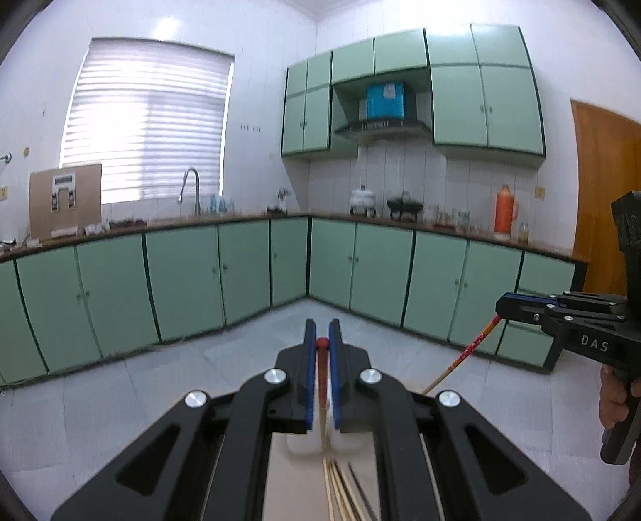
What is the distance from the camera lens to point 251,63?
6.329 ft

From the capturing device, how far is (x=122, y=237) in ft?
3.563

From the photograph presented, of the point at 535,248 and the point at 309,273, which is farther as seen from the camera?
the point at 309,273

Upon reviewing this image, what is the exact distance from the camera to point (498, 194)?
130.9cm

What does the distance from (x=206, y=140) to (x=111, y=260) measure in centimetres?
131.9

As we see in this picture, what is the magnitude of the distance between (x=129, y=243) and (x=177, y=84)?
1.435 metres

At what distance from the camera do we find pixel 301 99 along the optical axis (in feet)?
7.180

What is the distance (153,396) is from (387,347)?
1455mm

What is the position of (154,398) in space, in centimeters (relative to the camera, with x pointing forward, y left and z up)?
(93.1, 83.3, -68.3)

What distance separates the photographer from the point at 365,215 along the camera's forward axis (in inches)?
81.94

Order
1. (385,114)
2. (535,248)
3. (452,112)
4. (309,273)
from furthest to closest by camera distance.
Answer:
(309,273) → (385,114) → (452,112) → (535,248)

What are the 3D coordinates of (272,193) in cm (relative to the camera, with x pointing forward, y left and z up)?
(252.3, 48.6, 68.6)

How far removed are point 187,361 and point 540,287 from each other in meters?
2.156

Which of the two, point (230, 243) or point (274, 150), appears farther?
point (274, 150)

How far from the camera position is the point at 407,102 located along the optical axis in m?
1.759

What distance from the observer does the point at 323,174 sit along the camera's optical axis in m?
2.738

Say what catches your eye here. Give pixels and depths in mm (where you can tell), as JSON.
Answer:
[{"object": "L-shaped brown countertop", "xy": [245, 217], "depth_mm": 1721}, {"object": "blinded window", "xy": [149, 117]}]

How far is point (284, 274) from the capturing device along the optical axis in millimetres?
2112
